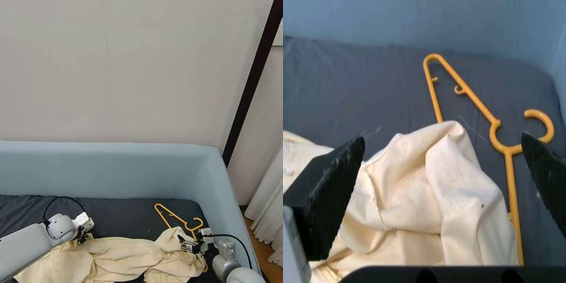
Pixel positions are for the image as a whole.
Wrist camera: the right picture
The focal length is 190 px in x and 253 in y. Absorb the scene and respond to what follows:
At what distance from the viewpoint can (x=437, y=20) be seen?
0.515 meters

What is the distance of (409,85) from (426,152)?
0.218 meters

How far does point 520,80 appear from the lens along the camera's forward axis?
44.0cm

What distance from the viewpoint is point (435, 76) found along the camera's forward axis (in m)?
0.459

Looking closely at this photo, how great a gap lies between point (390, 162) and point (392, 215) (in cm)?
6.6

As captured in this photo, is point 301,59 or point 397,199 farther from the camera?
point 301,59

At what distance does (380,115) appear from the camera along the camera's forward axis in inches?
15.53

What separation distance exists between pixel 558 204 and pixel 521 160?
252 mm

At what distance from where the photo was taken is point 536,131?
1.155 feet

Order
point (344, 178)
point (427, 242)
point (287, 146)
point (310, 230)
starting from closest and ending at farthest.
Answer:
point (310, 230) < point (344, 178) < point (427, 242) < point (287, 146)

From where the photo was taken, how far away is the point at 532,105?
0.393 metres

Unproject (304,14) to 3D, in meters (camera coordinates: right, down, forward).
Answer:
(-0.391, -0.312, 0.624)

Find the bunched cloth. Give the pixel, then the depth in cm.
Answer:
(434, 195), 21.7 cm

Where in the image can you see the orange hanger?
(475, 112)

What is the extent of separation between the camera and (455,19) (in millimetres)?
500

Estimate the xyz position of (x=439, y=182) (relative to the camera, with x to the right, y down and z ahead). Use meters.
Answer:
(0.017, 0.035, 0.219)

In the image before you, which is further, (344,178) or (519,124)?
(519,124)

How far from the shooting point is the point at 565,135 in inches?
13.68

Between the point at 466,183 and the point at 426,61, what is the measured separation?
320 mm
